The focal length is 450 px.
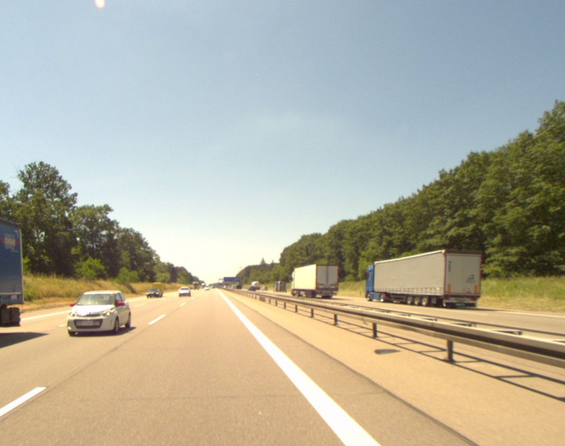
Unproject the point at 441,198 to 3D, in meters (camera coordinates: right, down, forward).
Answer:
(23.68, -3.08, 76.63)

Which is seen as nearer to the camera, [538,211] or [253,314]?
[253,314]

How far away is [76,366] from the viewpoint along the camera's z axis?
874 centimetres

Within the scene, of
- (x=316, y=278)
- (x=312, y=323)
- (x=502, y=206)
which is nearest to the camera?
(x=312, y=323)

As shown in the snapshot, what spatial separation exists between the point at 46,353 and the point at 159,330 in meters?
5.62

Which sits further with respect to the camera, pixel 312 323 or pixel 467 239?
pixel 467 239

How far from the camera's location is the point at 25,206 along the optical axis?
186 feet

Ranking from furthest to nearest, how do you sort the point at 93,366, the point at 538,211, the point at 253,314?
1. the point at 538,211
2. the point at 253,314
3. the point at 93,366

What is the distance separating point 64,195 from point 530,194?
65.2 m

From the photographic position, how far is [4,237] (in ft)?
46.7

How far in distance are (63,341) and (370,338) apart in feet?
30.5

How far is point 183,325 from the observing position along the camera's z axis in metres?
17.8

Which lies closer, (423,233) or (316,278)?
(316,278)

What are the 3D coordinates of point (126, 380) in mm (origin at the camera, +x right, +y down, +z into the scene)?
(-2779, 2782, 7370)

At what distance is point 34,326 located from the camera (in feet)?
60.8

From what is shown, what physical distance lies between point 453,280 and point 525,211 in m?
31.8

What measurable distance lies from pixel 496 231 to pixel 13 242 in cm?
7481

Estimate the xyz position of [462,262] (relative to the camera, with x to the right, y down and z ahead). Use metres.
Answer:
(11.02, 2.74, 30.84)

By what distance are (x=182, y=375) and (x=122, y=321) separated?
26.4ft

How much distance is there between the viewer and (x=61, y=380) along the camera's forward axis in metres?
7.41

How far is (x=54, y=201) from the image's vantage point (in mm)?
61970

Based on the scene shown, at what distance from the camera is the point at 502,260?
31495mm

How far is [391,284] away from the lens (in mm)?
42132
